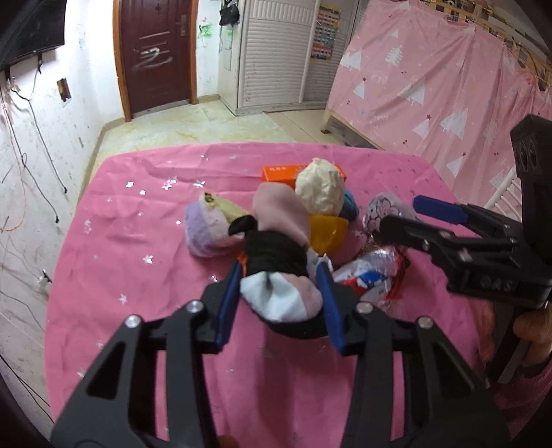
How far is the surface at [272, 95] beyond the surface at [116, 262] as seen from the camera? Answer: approximately 1.835 m
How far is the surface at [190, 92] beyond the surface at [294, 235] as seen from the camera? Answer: approximately 1.905 m
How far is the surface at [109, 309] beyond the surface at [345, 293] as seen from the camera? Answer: approximately 0.030 m
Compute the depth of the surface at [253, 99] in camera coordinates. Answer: approximately 1.924 m
